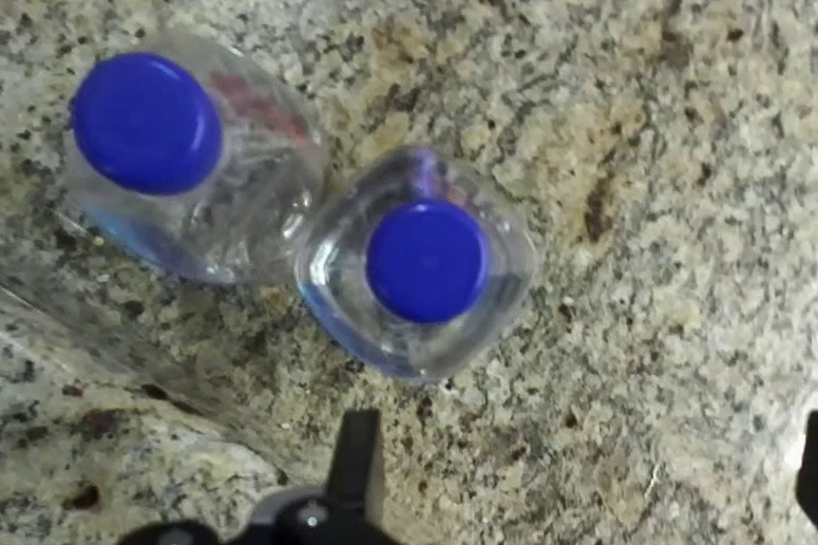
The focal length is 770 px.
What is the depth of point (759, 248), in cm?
37.3
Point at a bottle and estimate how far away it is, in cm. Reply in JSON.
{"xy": [417, 263], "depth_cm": 17.9}
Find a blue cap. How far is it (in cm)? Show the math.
Location: (145, 115)
Edge pixels: (111, 180), (184, 69)
Size in pixels = √((184 − 111)² + (180 − 69)²) = 133 px
Real size ≈ 2.9 cm
Depth = focal length × real size / size in pixels = 770 × 2.9 / 133 = 16.8 cm
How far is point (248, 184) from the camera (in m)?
0.21
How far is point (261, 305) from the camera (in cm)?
35.3
